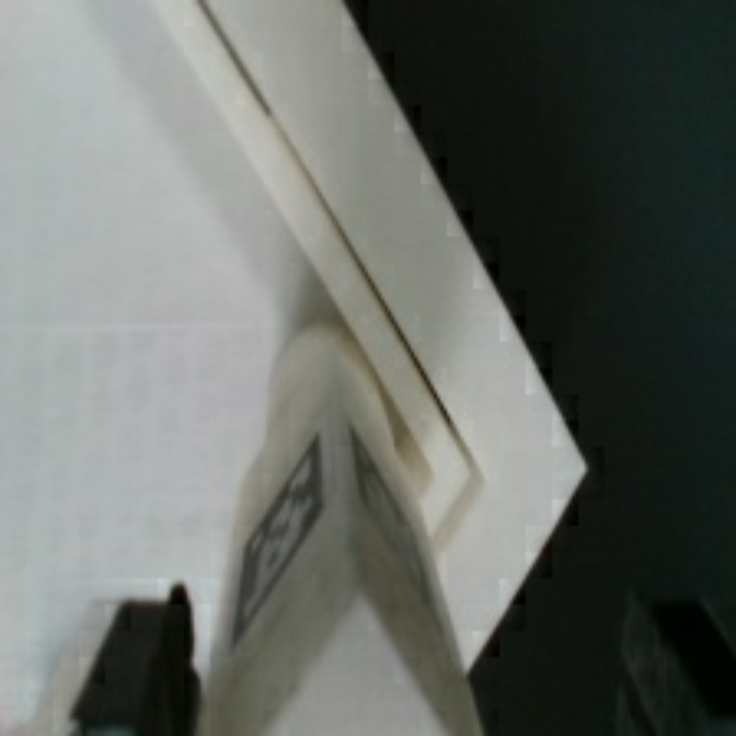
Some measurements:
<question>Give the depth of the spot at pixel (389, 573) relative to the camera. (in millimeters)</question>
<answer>It's about 73 mm away.</answer>
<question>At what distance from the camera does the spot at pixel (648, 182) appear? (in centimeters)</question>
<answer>Estimated at 15.2 cm.</answer>
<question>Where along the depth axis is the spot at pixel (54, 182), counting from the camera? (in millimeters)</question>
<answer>It's roughly 128 mm from the lens.</answer>
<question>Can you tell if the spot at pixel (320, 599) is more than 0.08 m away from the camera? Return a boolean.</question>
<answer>false</answer>
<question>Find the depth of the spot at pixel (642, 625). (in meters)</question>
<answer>0.080 m from the camera.</answer>
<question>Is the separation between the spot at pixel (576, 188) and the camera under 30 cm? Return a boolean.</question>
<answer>true</answer>
